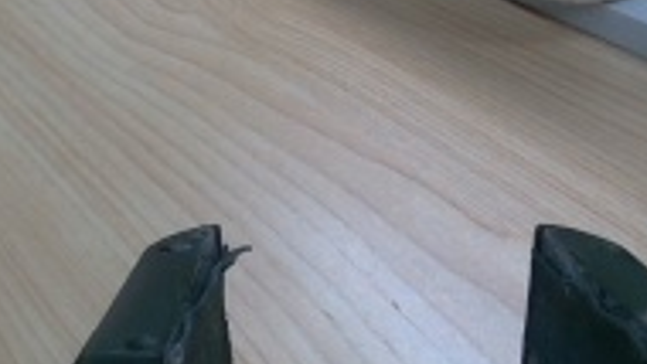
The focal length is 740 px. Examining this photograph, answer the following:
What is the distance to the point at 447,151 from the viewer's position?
216 millimetres

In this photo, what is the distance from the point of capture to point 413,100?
232 millimetres

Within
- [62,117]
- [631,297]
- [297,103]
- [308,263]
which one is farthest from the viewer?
[62,117]

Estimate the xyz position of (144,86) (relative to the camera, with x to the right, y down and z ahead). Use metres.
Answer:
(-0.063, -0.033, 0.266)

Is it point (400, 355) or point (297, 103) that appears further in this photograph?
point (297, 103)

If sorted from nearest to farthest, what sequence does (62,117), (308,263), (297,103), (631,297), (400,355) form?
(631,297) → (400,355) → (308,263) → (297,103) → (62,117)

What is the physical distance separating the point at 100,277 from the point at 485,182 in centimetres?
11.5

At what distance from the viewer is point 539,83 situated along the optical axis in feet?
0.736

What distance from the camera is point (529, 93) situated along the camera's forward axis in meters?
0.223

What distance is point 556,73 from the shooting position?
225 millimetres

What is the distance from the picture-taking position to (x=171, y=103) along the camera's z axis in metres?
0.258

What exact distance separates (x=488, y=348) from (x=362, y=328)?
0.105ft

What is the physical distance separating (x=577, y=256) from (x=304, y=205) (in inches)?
5.14

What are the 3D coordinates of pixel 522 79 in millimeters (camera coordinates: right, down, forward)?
(60, -30, 227)

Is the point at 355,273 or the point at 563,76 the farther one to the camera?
the point at 563,76

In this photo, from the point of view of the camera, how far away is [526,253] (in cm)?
19.0

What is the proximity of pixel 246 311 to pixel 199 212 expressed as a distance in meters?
0.040

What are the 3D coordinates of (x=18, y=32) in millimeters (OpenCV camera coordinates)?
(-125, -61, 307)

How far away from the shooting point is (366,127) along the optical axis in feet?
0.753

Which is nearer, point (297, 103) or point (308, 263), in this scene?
point (308, 263)

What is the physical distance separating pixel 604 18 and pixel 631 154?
0.153 feet

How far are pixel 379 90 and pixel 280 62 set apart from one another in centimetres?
3.9

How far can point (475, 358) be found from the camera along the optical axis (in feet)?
0.576
